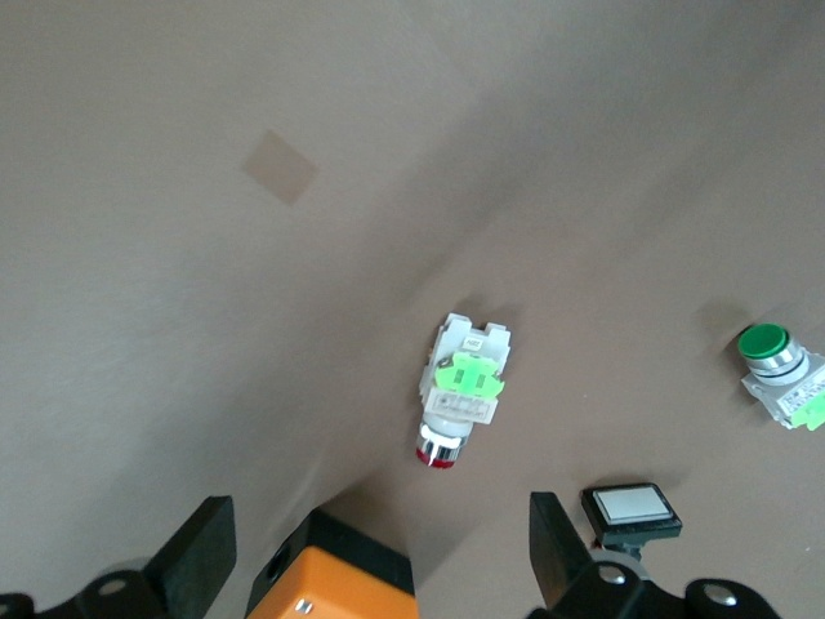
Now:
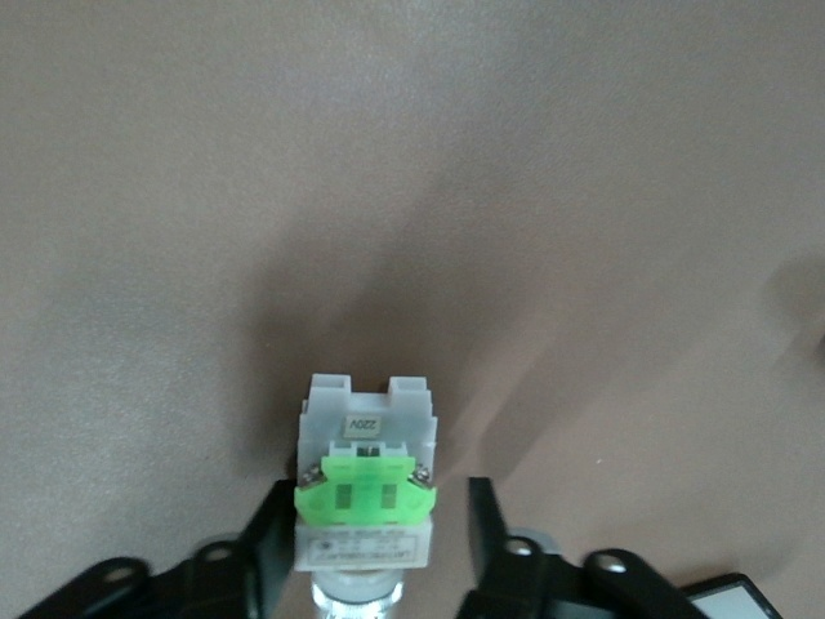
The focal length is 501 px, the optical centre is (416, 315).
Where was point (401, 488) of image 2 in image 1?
[487, 378]
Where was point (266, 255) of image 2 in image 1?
[439, 246]
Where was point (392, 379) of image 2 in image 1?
[489, 324]
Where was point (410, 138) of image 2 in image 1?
[525, 201]
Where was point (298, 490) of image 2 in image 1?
[438, 368]
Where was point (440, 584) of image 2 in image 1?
[481, 451]
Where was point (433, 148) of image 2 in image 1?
[535, 208]
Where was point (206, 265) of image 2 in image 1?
[408, 245]
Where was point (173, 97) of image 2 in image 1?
[416, 160]
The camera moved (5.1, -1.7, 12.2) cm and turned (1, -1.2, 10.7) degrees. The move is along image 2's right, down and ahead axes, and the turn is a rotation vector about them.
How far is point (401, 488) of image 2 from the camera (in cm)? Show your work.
Same point in image 1: (487, 378)
Lens distortion: small
With the camera's turn undone = (487, 378) rotated by (-1, 1.2, -10.7) degrees = (509, 372)
Parallax in y = 372 - 488 = -116 px
Pixels from centre = 372 - 315 = 57 px
Depth = (focal length * move down - pixels from centre * move ahead) / parallax = (501 * (-1.7) - 57 * 12.2) / (-116) = (-851.7 - 695.4) / (-116) = -1547.1 / (-116) = 13.3 cm
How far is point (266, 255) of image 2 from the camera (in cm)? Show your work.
Same point in image 1: (439, 246)
Lens distortion: small
With the camera's turn undone = (439, 246) rotated by (-1, 1.2, -10.7) degrees = (437, 251)
Parallax in x = 437 - 266 = 171 px
Pixels from centre = 437 - 416 = 21 px
Depth = (focal length * move right - pixels from centre * move ahead) / parallax = (501 * 5.1 - 21 * 12.2) / 171 = (2555.1 - 256.2) / 171 = 2298.9 / 171 = 13.4 cm
